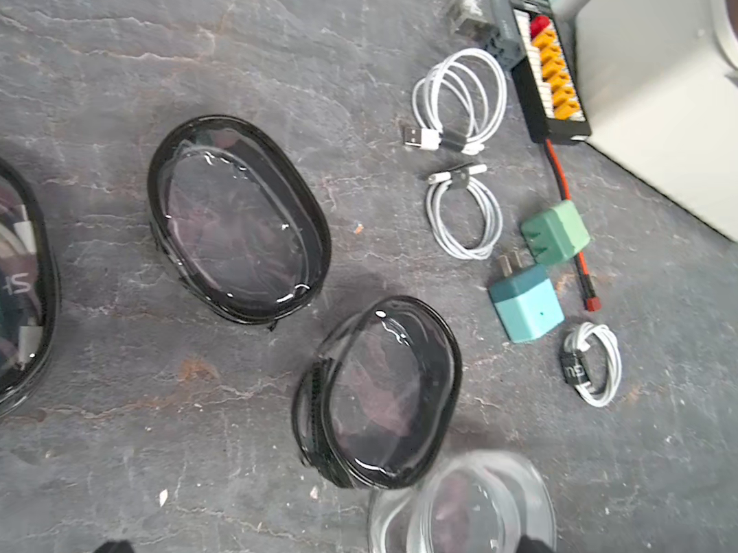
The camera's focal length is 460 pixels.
The estimated depth of the teal plug adapter @ column 525, row 298 from the camera is 0.33 meters.
The real width of the teal plug adapter @ column 525, row 298 is roughly 0.05 meters.
